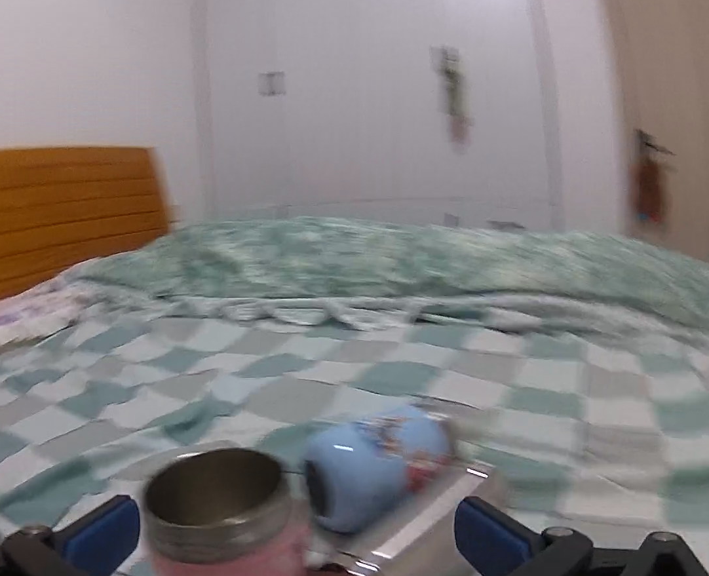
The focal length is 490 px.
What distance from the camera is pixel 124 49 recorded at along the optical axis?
6.106ft

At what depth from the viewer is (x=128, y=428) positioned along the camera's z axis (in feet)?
1.672

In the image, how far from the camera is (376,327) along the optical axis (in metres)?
0.878

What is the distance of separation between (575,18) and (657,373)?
1775mm

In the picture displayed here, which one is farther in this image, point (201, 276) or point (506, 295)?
point (201, 276)

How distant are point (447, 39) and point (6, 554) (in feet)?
7.355

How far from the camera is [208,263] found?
1.211m

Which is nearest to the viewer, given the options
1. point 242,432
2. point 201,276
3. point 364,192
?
point 242,432

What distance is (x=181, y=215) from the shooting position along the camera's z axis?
2.274m

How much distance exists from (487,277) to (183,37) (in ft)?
7.102

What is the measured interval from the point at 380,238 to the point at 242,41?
5.690 feet

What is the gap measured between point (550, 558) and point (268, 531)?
0.144 metres

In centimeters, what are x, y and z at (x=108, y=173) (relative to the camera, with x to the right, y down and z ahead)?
(-96.8, -50.2, 176.3)

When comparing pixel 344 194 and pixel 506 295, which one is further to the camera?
pixel 344 194

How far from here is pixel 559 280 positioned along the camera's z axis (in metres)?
0.864

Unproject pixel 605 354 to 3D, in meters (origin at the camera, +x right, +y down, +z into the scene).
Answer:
(0.400, 0.087, 0.695)

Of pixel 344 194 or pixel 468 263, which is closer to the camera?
pixel 468 263

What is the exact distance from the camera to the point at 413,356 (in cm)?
71.3

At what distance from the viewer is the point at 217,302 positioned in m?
1.035

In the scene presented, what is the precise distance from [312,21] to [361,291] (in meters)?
1.725

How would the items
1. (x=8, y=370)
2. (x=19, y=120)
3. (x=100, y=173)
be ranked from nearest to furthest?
(x=8, y=370)
(x=19, y=120)
(x=100, y=173)

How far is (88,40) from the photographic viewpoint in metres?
1.659

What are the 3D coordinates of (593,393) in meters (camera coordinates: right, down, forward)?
(0.312, 0.121, 0.566)
